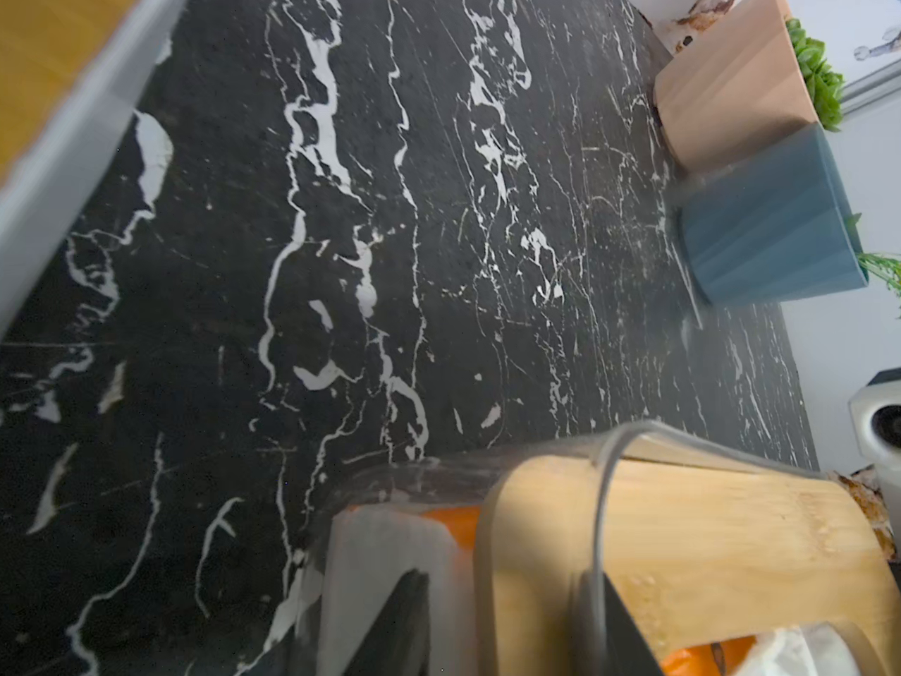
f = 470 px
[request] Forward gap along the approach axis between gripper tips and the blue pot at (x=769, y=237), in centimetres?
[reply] The blue pot: 30.9 centimeters.
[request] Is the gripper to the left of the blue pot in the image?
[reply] yes
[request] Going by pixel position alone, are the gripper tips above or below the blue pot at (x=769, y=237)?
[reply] The gripper tips appear below the blue pot at (x=769, y=237) in the picture.
